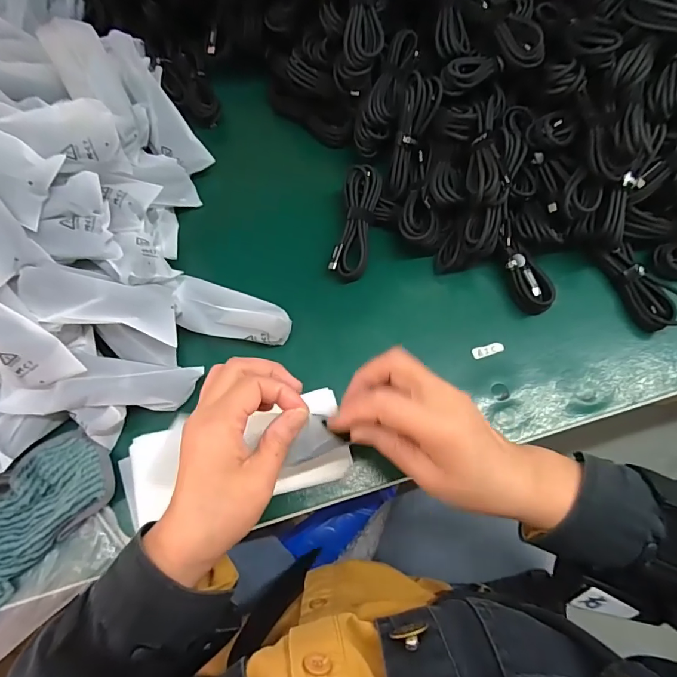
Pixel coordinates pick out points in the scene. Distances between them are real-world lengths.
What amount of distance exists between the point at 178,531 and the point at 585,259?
0.423 metres

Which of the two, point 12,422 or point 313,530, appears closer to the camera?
point 12,422

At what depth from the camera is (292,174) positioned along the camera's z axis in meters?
0.521

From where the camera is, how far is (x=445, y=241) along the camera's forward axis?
1.405ft

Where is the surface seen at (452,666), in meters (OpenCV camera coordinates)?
(0.051, 0.147, 0.198)

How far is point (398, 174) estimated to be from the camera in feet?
1.421

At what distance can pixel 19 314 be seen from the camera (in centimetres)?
32.9

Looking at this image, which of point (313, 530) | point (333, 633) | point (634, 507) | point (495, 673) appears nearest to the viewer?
point (495, 673)

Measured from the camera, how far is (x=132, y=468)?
0.377m

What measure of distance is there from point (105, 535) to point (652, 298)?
513mm

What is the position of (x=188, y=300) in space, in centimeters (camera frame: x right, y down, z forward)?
(-13.3, -3.4, 39.1)

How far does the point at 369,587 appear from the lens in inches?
14.21

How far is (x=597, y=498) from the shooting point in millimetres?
269

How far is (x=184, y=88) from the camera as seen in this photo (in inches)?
19.42

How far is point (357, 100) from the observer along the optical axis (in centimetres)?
44.2

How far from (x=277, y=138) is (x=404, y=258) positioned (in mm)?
219

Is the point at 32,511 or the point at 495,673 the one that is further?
the point at 32,511

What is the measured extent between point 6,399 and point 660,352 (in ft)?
1.823

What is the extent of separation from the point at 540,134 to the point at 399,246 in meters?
0.156

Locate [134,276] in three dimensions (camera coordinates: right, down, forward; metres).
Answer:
(-0.168, -0.051, 0.361)

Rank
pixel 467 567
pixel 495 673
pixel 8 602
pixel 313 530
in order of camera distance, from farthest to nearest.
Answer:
pixel 313 530 > pixel 467 567 > pixel 8 602 > pixel 495 673

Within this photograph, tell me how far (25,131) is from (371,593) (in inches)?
17.85

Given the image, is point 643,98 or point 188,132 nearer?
point 643,98
